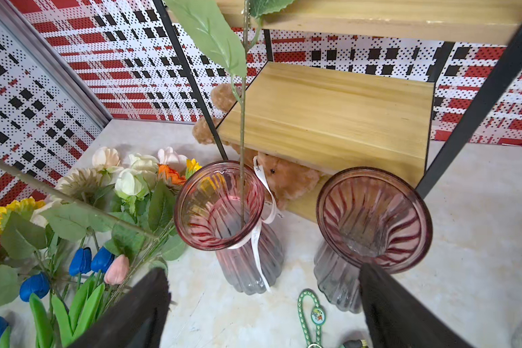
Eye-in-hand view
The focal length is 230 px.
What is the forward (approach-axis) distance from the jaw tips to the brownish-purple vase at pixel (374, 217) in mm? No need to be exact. Around 131 mm to go.
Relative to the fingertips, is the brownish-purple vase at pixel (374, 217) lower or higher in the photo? The brownish-purple vase at pixel (374, 217) is higher in the photo.
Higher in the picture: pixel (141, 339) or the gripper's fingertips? In the picture, the gripper's fingertips appear higher than pixel (141, 339).
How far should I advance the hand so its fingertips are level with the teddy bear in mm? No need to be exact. The teddy bear: 273 mm.
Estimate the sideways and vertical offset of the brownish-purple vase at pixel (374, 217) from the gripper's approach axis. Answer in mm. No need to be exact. Go 121 mm to the right and 80 mm down.
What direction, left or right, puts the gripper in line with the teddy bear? Right, that's it.
